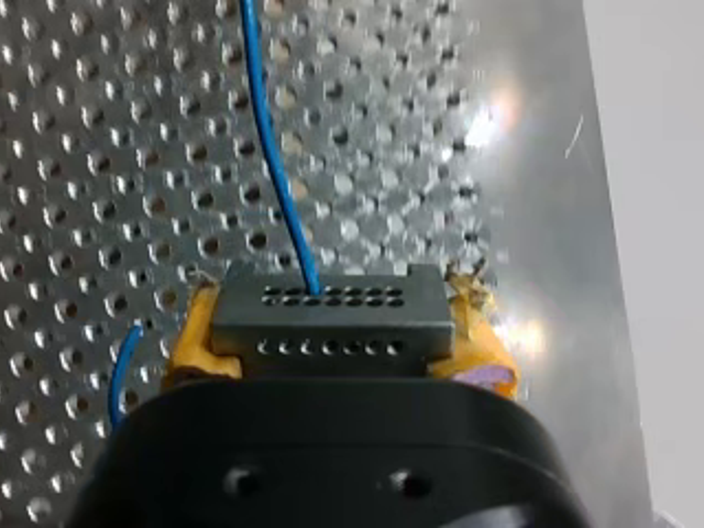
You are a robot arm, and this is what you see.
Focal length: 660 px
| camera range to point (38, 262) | 268 mm. |
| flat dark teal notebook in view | Nope. |
